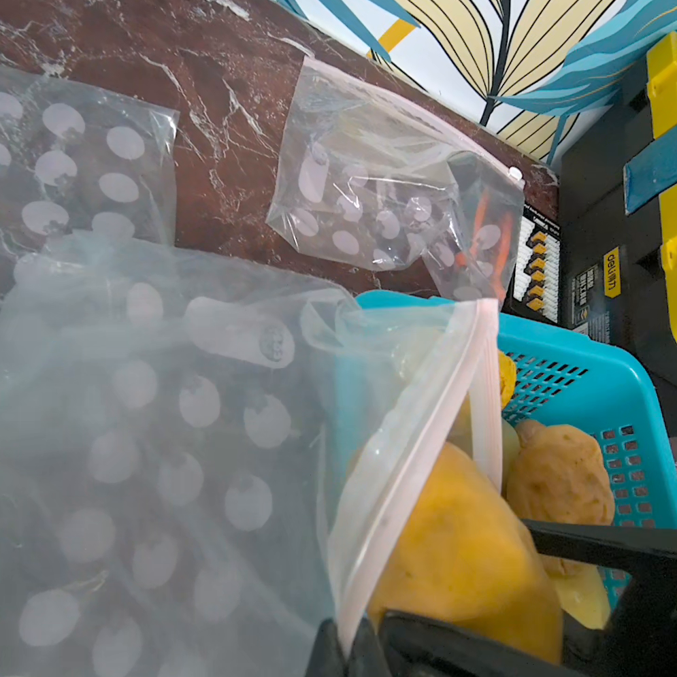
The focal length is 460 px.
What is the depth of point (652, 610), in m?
0.15
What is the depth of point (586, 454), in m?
0.28
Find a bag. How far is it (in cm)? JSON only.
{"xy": [388, 193], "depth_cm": 43.7}
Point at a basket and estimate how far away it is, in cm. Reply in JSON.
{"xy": [584, 383], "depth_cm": 35.8}
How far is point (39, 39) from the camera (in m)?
0.34
